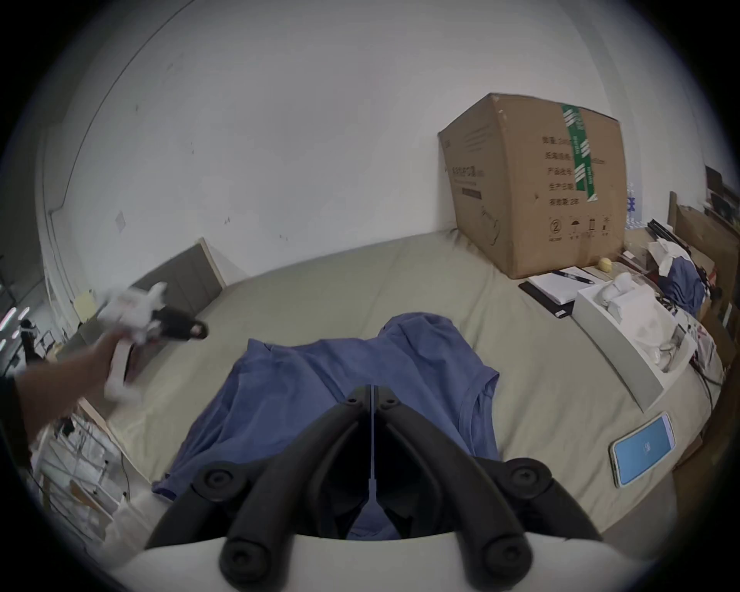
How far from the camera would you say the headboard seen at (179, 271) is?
942 millimetres
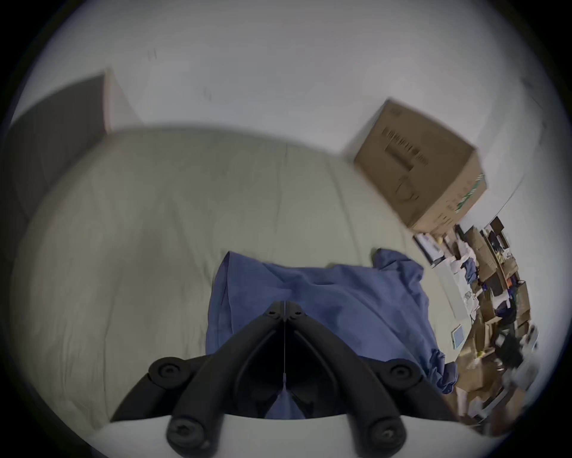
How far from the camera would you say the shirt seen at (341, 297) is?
277 millimetres
